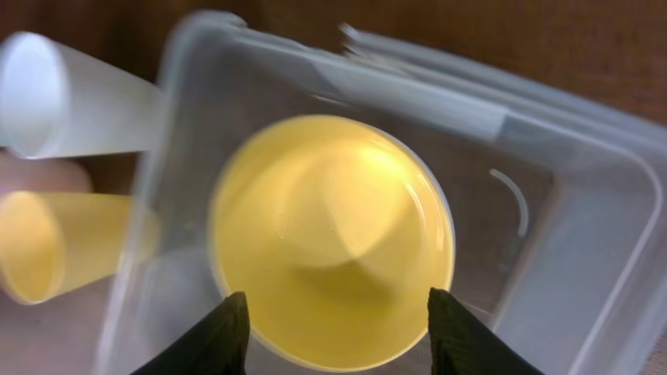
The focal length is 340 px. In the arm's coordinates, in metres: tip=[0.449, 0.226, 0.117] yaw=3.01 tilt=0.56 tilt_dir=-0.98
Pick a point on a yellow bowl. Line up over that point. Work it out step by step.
Yellow bowl: at (328, 240)
Where the gripper would land: (397, 248)
Error right in the image ≈ -0.040 m
Error up in the image ≈ 0.001 m
Image right, in the arm's axes = (cos(yaw), sin(yaw)) = (cos(3.01), sin(3.01)) = (-0.991, 0.131)
Image up, in the arm's axes = (-sin(yaw), cos(yaw)) = (-0.131, -0.991)
Move = error right × image right + error up × image up = -0.040 × (-0.991, 0.131) + 0.001 × (-0.131, -0.991) = (0.040, -0.006) m
Target = tip + move = (0.449, 0.226) + (0.040, -0.006) = (0.489, 0.220) m
Distance to move = √(0.040² + (-0.006)²) = 0.040 m
Lined up before moving (within 0.02 m)? 0.040 ≥ 0.02, so no
